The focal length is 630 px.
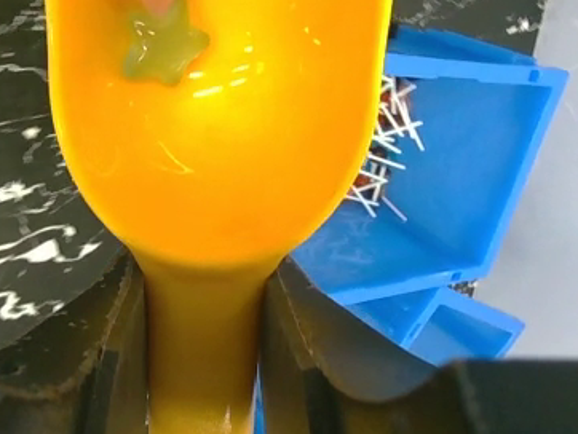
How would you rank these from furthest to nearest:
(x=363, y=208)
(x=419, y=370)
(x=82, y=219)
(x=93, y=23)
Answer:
1. (x=363, y=208)
2. (x=82, y=219)
3. (x=93, y=23)
4. (x=419, y=370)

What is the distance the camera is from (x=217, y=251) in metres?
0.115

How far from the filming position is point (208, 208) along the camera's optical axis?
116 millimetres

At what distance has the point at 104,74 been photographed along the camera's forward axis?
0.112 meters

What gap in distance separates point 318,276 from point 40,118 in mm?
186

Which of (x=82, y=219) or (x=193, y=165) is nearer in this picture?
(x=193, y=165)

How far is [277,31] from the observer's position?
0.114 metres

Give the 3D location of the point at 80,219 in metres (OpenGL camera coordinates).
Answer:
(-0.129, -0.002, -0.376)

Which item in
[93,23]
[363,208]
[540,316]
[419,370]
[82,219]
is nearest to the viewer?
[419,370]

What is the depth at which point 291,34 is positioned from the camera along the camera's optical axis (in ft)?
0.378

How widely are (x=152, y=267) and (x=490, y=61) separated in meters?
0.310

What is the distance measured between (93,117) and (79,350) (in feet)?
0.164

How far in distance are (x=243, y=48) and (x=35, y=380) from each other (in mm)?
70

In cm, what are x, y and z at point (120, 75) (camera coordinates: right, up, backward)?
(-3.1, 2.6, -11.2)

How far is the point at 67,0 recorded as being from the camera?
108mm

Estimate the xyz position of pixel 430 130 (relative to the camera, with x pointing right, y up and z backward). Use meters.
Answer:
(0.104, 0.065, -0.476)

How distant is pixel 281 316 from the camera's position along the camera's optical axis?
0.322 feet

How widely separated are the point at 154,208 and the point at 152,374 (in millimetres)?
32

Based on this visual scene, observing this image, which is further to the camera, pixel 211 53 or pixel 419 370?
pixel 211 53

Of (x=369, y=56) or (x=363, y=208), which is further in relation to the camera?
(x=363, y=208)

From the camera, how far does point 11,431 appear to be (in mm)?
46

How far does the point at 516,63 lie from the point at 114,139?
1.057ft

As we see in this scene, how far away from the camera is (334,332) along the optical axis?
9.1 cm
